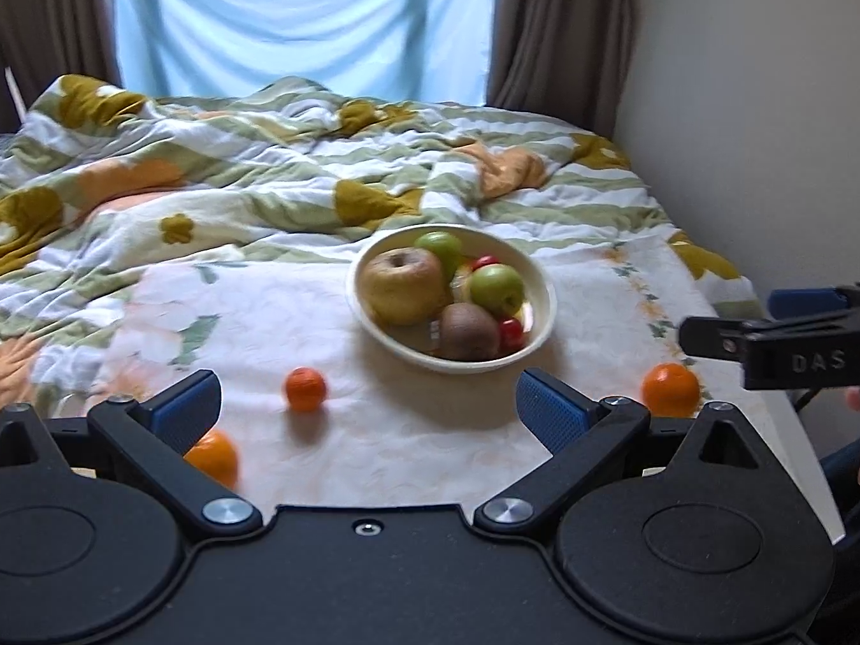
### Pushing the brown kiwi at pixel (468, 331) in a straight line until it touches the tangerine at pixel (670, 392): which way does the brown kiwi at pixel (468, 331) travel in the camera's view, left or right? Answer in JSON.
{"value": "right"}

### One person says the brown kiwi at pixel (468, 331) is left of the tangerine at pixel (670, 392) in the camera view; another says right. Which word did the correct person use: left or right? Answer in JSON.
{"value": "left"}

